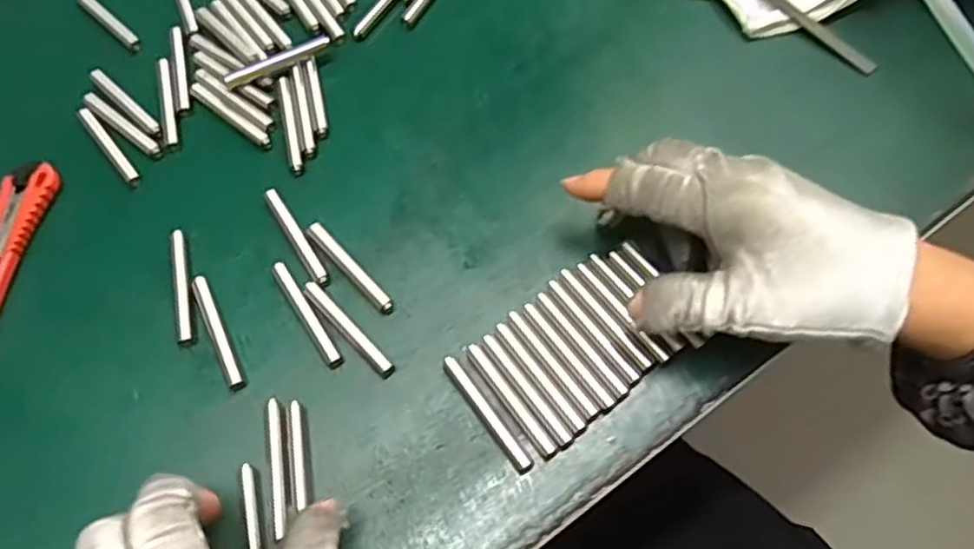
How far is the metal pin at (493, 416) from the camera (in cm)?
30.0
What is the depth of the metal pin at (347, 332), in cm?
31.9
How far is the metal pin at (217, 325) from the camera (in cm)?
32.3
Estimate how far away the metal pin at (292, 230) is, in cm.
33.8
